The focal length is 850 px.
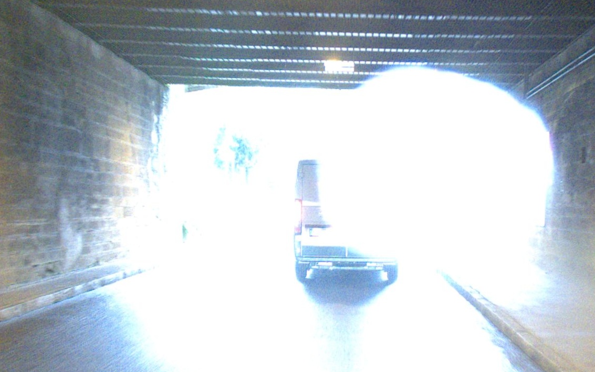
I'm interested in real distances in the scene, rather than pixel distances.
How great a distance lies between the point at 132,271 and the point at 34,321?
522 centimetres

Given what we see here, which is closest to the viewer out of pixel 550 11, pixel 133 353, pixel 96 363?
pixel 96 363

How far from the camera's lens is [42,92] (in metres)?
13.7

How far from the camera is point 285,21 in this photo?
15600 millimetres

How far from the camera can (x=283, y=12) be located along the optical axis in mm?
13995

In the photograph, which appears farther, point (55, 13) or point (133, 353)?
point (55, 13)

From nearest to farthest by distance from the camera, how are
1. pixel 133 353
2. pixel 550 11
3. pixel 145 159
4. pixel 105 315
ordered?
pixel 133 353 < pixel 105 315 < pixel 550 11 < pixel 145 159

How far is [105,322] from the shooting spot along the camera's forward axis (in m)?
10.8

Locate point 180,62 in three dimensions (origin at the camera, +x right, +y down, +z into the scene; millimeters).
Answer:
(-2720, -2767, 20240)

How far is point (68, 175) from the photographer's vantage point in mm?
14759

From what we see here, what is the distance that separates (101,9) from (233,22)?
8.09 ft

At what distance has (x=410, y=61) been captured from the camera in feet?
60.1

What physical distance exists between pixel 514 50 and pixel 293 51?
477 centimetres

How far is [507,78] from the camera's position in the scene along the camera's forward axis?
21156mm

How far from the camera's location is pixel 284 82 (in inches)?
908

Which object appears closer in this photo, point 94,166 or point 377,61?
point 94,166

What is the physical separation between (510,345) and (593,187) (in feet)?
17.5

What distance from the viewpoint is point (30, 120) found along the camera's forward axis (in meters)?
13.1

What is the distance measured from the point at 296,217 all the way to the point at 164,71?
7.98m

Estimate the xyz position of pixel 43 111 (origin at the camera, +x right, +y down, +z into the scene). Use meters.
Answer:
(-3.96, -1.11, 13.68)

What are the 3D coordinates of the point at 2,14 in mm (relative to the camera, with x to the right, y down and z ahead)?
(-4085, -2266, 12196)

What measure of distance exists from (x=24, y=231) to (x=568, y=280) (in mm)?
8806
